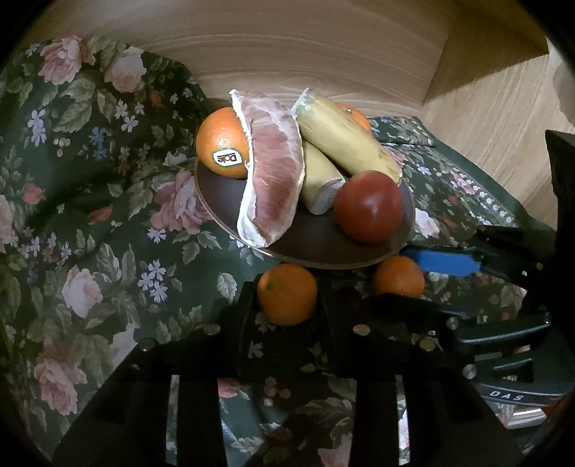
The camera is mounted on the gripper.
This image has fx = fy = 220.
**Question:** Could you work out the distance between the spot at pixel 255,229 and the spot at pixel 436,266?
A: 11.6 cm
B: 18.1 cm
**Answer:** A: 11.6 cm

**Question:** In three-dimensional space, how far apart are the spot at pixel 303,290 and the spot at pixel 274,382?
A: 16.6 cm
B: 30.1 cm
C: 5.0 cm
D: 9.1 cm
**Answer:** C: 5.0 cm

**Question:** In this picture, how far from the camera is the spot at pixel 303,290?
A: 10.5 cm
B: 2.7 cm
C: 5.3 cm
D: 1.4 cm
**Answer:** A: 10.5 cm

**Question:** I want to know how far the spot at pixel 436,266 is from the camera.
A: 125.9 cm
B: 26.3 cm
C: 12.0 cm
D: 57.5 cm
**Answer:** C: 12.0 cm

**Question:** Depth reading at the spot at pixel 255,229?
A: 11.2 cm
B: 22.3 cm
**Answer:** A: 11.2 cm

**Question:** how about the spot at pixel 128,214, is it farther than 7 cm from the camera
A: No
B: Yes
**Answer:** B: Yes

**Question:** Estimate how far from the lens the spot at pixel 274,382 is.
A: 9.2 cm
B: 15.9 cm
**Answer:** A: 9.2 cm

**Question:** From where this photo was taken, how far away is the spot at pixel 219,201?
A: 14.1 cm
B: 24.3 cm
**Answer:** A: 14.1 cm

